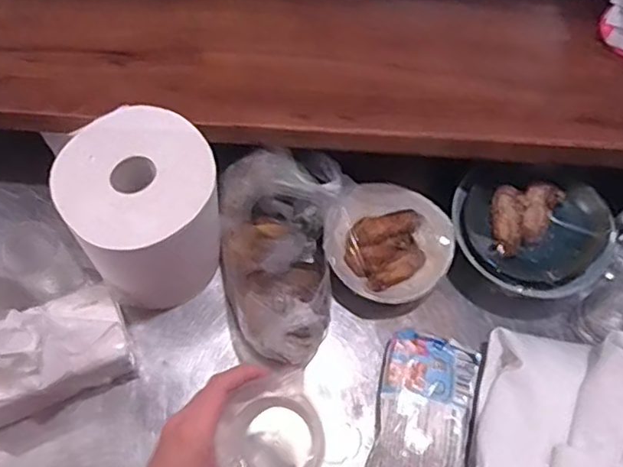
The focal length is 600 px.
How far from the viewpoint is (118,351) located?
602 millimetres

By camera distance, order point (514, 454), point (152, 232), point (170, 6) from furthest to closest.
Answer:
1. point (170, 6)
2. point (514, 454)
3. point (152, 232)

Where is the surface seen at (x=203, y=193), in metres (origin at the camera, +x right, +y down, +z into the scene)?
(-0.104, -0.038, 0.557)

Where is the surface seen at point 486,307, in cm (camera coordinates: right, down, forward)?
(20.9, 9.2, 77.4)

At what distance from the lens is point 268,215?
2.248 feet

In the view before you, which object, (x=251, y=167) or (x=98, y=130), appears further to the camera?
(x=251, y=167)

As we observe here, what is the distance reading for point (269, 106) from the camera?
25.58 inches

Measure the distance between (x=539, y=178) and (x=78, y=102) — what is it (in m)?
0.533

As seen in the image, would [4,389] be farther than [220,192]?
No

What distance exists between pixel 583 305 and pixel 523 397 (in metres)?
0.183

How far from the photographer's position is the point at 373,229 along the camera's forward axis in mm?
743

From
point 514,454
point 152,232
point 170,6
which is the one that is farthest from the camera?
point 170,6

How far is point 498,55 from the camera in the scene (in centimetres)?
68.5

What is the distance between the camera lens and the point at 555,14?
2.384 feet

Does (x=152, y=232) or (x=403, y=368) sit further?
(x=403, y=368)

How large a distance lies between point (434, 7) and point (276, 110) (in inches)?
8.67

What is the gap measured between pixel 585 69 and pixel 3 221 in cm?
71.1

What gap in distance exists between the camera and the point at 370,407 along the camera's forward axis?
69.7 cm

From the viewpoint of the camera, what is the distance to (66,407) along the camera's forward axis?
0.641m

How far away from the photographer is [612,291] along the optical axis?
72.8 centimetres

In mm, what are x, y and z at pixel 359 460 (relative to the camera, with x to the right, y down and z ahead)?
(50, 253, 671)

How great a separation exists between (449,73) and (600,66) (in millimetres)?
162

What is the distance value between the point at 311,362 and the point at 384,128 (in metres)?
0.279
